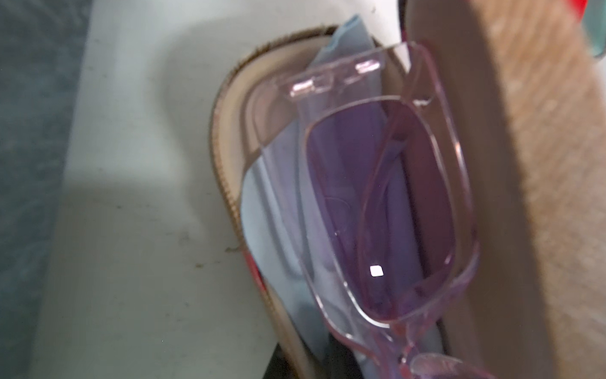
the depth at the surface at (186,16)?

3.2 in

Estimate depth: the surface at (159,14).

3.1 in

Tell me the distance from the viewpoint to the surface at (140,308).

3.4 in

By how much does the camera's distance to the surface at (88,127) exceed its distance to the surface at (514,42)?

1.3 in

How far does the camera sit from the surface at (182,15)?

3.1 in

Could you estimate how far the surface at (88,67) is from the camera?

3.0 in

